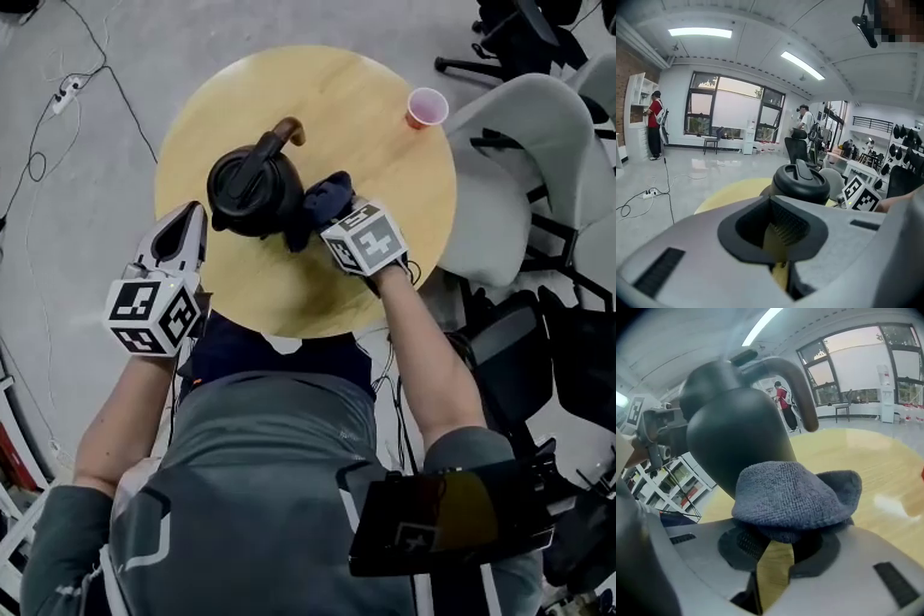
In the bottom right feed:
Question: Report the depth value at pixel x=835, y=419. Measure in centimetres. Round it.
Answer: 222 cm.

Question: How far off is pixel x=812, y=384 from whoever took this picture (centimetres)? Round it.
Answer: 240 cm.

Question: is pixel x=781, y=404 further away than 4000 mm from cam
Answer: No.

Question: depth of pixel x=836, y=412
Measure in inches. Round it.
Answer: 77 in.

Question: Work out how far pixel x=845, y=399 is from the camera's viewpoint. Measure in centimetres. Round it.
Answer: 193 cm.

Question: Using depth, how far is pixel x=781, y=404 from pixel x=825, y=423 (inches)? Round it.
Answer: 55 in.

